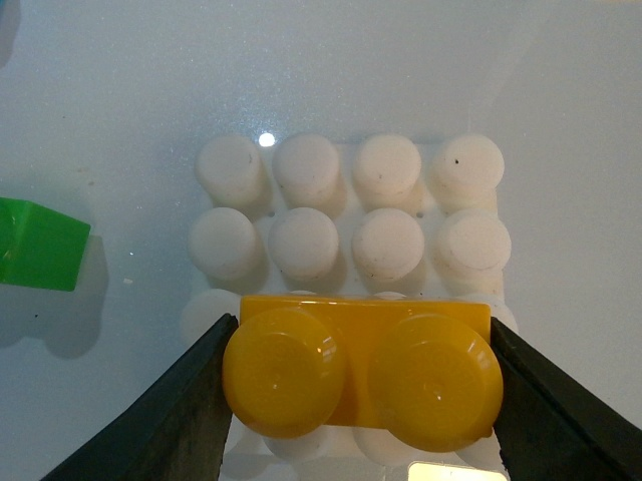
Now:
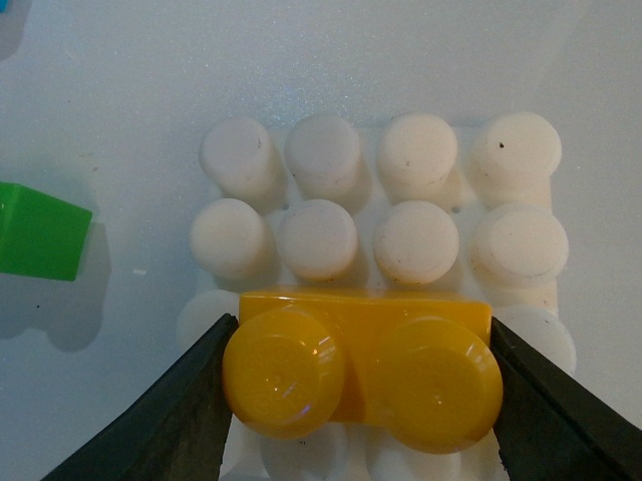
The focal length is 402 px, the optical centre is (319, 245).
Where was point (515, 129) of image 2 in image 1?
[467, 148]
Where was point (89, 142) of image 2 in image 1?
[83, 160]
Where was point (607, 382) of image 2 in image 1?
hidden
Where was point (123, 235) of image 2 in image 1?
[119, 246]
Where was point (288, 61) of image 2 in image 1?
[269, 87]
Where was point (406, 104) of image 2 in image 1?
[375, 126]
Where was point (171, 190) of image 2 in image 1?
[164, 203]
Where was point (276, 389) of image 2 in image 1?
moved
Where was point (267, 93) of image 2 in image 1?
[251, 115]
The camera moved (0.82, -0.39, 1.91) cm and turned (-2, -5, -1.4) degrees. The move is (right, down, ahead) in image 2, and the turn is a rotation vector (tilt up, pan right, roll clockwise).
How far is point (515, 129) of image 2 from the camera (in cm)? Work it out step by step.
Same point in image 1: (467, 148)
Lens distortion: small
With the camera's turn undone = (467, 148) rotated by (2, 5, 1.4) degrees = (513, 133)
Disparity in y = 133 - 129 = 4 px, too small to triangulate
Depth ≈ 12.1 cm
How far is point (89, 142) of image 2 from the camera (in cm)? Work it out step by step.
Same point in image 1: (83, 160)
Lens distortion: small
With the camera's turn undone = (83, 160) rotated by (2, 5, 1.4) degrees = (129, 144)
Disparity in x = 129 - 89 = 40 px
Pixels from centre = 129 - 319 = -190 px
Depth = (focal length · move right - pixels from centre · move ahead) / disparity = (402 · 0.82 - (-190) · 1.91) / 40 = (329.64 - (-362.9)) / 40 = 692.54 / 40 = 17.3 cm
